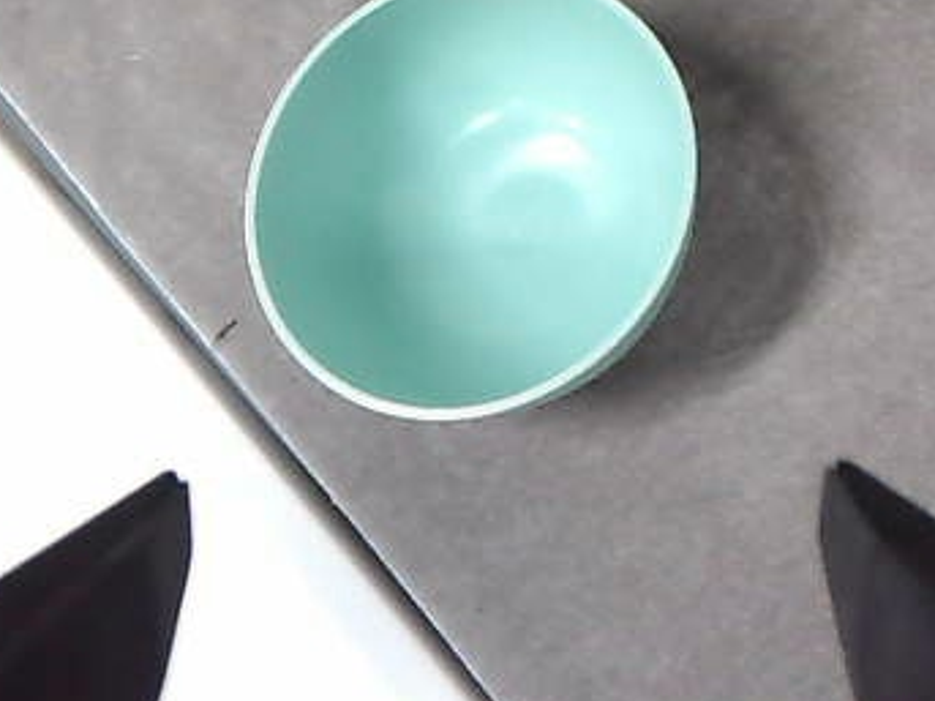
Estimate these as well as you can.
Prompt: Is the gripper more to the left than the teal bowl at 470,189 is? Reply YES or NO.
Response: NO

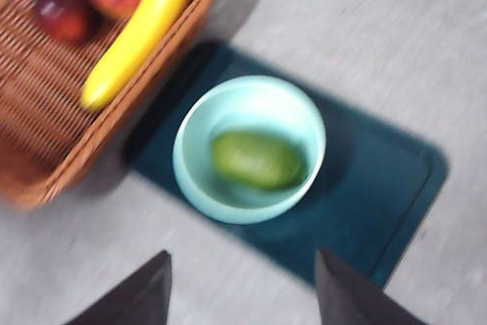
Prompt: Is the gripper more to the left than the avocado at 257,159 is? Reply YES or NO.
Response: YES

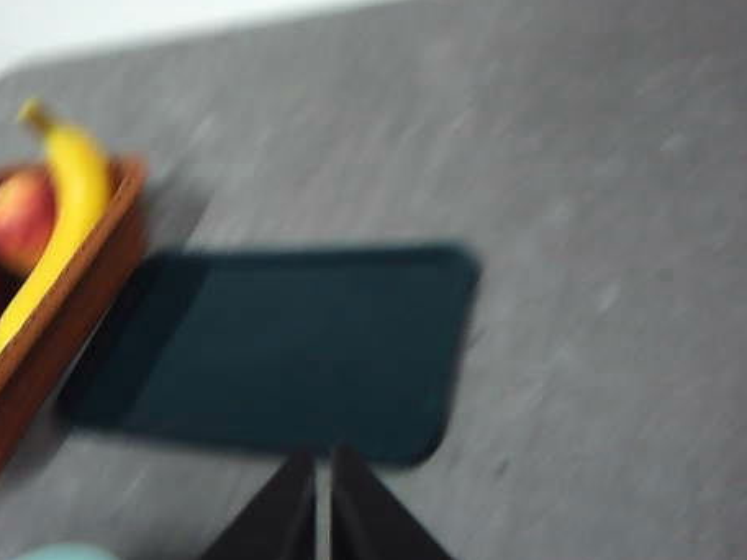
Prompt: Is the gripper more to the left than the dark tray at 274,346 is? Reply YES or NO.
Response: NO

